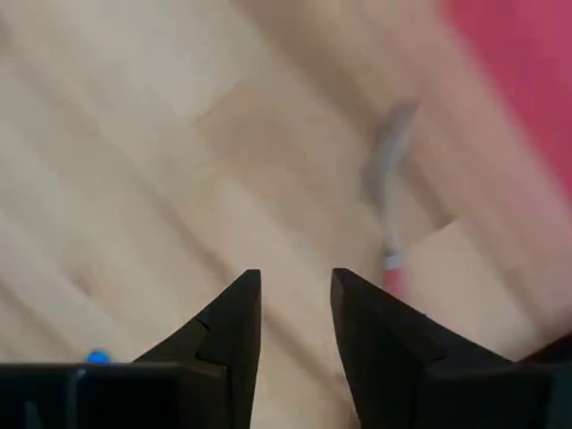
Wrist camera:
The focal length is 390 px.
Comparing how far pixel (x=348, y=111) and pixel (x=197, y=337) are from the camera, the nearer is pixel (x=197, y=337).
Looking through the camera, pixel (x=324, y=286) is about 25.8 centimetres away.
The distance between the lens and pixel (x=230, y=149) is 23.5 centimetres.
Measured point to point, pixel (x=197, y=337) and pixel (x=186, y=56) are 19.7 centimetres apart.
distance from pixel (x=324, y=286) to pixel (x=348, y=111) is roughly 11.3 centimetres
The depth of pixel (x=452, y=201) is 24.1 centimetres.
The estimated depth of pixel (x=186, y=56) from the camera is 22.1 centimetres.
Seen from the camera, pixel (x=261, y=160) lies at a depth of 23.6 centimetres.
